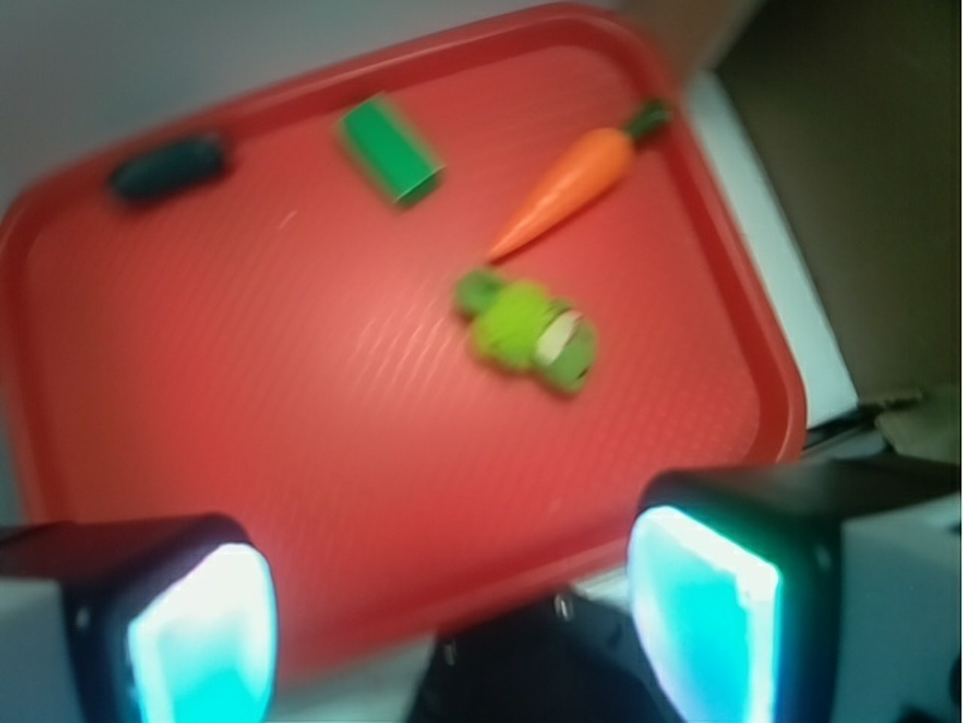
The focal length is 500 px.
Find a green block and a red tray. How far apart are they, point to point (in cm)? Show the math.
Green block: at (390, 149), depth ≈ 27.3 cm
Red tray: at (181, 377), depth ≈ 26.8 cm
Offset across the image ≈ 17.1 cm
Depth offset = 27.3 − 26.8 = 0.5 cm
Distance = √(offset across the image² + depth offset²) = √(17.1² + 0.5²) = 17.1 cm
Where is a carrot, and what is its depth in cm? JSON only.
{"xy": [569, 184], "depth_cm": 26.3}
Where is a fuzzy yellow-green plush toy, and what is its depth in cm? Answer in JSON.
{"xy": [527, 329], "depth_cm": 24.3}
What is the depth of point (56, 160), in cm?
27.3
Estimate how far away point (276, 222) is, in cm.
28.0
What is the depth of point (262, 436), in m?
0.264
